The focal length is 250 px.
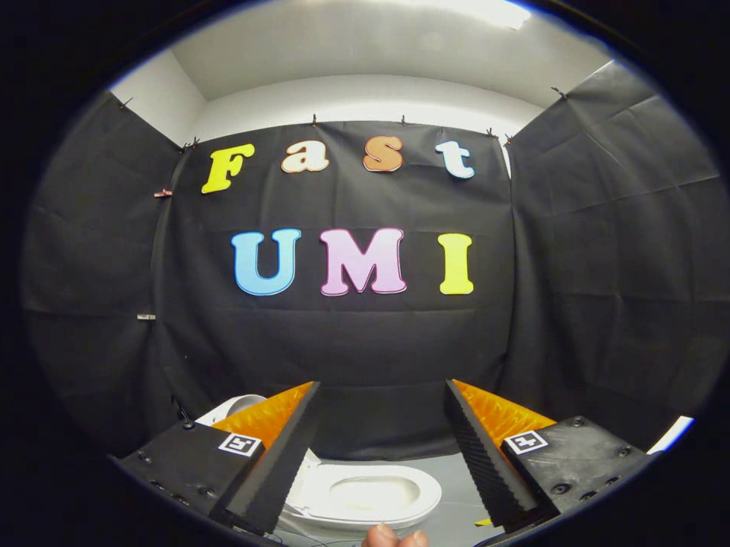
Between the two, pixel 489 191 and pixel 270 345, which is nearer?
pixel 270 345

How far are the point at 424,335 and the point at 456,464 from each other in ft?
2.739

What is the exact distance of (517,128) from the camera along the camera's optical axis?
124.7 cm

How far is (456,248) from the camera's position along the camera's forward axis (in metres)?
1.087

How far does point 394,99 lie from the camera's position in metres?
1.277

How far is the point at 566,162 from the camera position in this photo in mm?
698

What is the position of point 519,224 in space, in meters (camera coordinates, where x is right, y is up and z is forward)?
(0.763, 0.292, 1.050)

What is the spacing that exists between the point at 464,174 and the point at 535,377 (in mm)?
1213

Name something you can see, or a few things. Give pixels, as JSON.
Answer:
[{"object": "grey floor", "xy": [452, 516]}, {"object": "lid", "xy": [235, 406]}, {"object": "toilet", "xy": [363, 498]}]

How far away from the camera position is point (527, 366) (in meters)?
0.893

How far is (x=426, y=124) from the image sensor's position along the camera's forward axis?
123.4cm

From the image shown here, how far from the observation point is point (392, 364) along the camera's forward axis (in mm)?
995

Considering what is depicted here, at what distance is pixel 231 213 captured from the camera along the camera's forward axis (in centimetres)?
109.5

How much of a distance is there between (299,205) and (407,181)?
1.769 feet

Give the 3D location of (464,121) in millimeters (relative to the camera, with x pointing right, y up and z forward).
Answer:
(614, 1154, 1244)

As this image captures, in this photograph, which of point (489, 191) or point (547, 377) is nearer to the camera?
point (547, 377)

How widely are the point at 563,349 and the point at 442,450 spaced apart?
877 mm
